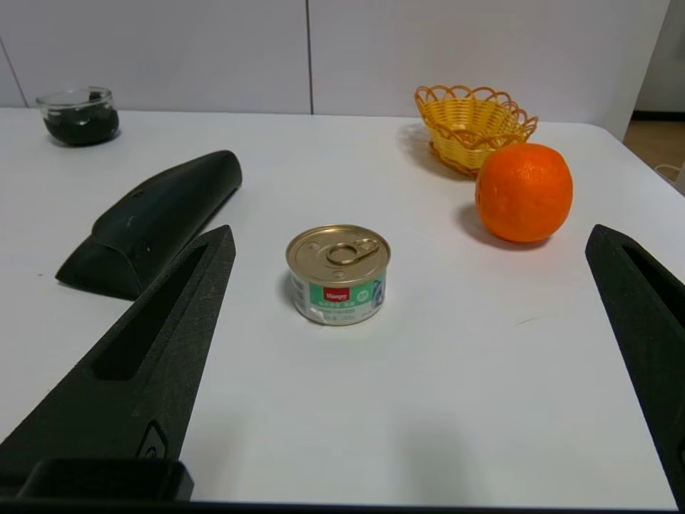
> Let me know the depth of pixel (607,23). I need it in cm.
54.9
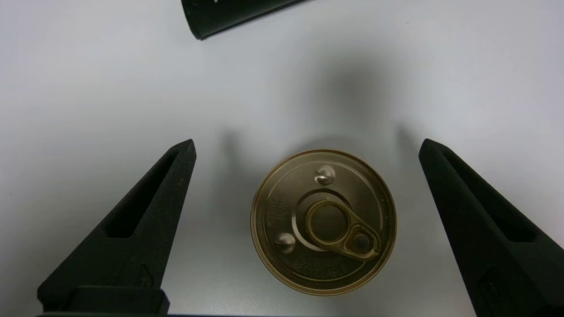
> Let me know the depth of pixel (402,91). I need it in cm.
18.4
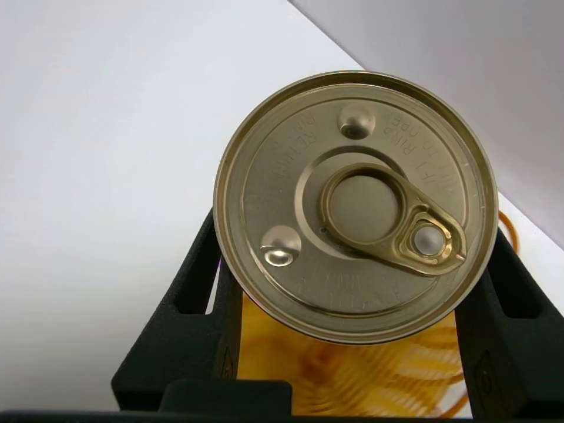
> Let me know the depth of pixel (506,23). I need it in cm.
18.0
